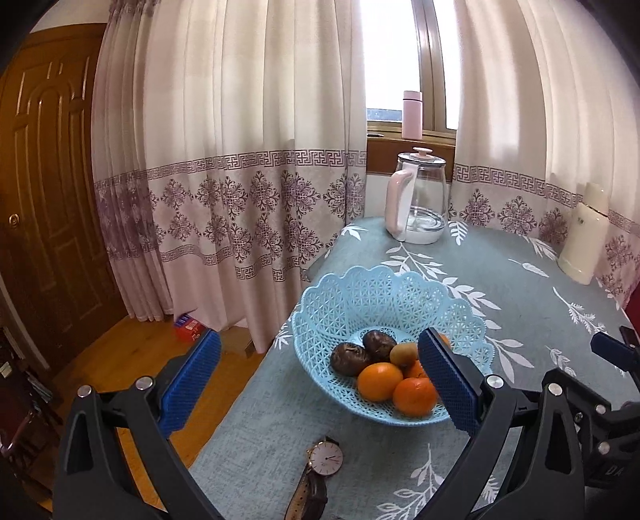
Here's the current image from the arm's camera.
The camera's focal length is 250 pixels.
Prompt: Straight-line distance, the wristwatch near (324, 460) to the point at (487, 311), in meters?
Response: 0.319

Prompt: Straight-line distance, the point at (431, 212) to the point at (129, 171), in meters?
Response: 1.350

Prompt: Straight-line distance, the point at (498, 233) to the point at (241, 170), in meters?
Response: 0.814

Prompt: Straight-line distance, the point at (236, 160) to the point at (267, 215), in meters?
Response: 0.216

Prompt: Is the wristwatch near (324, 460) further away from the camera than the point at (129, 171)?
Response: no

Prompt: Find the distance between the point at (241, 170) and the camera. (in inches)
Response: 29.2

